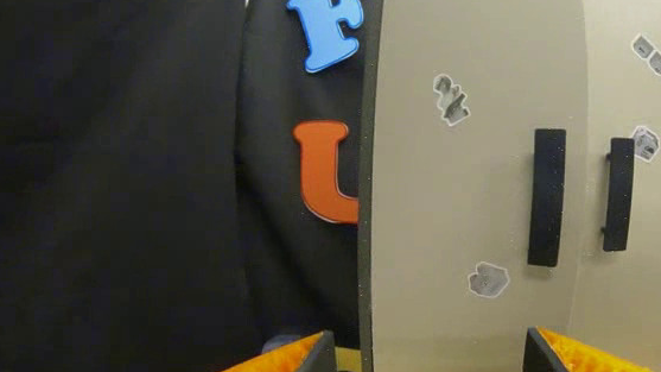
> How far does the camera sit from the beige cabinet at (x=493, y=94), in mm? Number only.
349
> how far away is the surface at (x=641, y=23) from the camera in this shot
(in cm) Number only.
30.0
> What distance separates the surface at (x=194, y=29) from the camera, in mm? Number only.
828
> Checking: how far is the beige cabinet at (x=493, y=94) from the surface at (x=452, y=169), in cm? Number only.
9.9
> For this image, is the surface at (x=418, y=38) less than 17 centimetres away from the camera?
No.
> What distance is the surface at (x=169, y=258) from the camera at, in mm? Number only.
834
